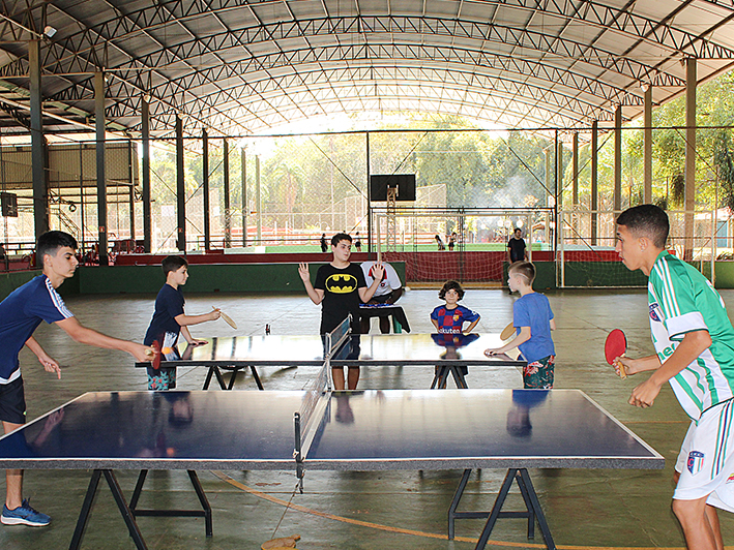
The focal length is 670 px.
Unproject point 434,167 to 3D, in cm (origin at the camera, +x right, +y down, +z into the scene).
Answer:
(547, -873, 5504)

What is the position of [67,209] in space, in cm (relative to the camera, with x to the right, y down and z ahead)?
(-1708, -375, 3792)

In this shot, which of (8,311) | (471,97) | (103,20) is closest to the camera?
(8,311)

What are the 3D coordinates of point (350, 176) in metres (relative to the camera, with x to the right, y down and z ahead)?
(-1.40, -8.26, 56.25)

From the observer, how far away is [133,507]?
387cm

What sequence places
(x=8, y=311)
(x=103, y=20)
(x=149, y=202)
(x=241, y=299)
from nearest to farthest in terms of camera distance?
(x=8, y=311) → (x=241, y=299) → (x=103, y=20) → (x=149, y=202)

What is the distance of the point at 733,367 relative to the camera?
2830mm

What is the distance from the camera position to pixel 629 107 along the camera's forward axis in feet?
112

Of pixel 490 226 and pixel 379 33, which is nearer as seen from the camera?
pixel 379 33

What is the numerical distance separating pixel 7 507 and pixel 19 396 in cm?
68

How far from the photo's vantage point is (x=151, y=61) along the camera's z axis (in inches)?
1069

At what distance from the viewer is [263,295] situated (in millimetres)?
20290

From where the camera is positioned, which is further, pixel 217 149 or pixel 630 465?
pixel 217 149

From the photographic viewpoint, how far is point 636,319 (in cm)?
1374

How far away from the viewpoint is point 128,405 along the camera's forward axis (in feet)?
12.2

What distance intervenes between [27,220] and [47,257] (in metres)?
44.2

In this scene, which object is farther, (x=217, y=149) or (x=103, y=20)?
(x=217, y=149)

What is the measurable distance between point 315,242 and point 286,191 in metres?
14.7

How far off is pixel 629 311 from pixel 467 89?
22.4 metres

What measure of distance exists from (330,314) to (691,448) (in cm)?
416

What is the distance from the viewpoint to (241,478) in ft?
15.9

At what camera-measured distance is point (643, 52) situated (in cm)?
2614

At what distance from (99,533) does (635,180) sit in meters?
56.9
